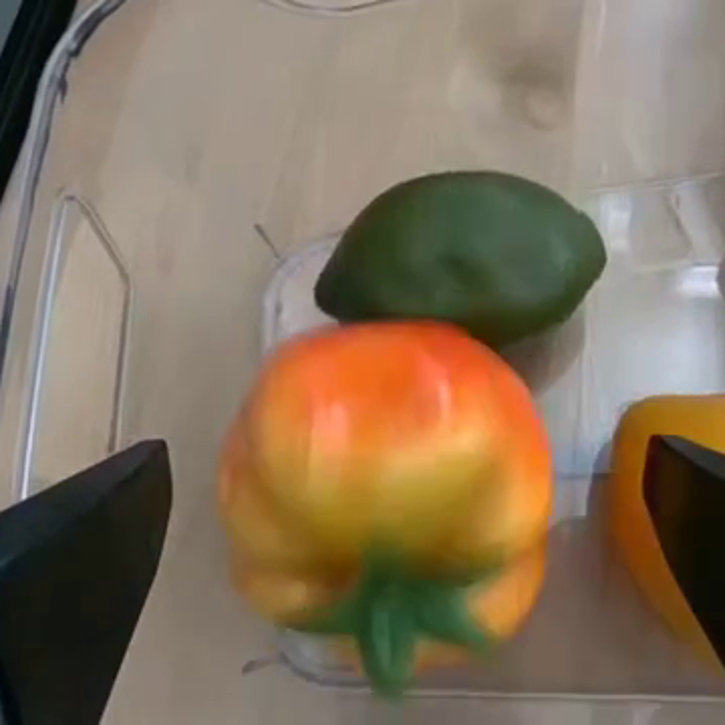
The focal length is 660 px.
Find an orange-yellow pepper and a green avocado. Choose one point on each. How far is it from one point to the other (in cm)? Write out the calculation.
Orange-yellow pepper: at (387, 484), depth ≈ 12.1 cm
Green avocado: at (462, 254), depth ≈ 16.8 cm
Offset in the image plane ≈ 5.5 cm
Depth offset = 16.8 − 12.1 = 4.7 cm
Distance = √(offset in the image plane² + depth offset²) = √(5.5² + 4.7²) = 7.2 cm
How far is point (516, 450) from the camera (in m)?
0.127
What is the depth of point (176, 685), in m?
0.199
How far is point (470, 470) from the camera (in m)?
0.122
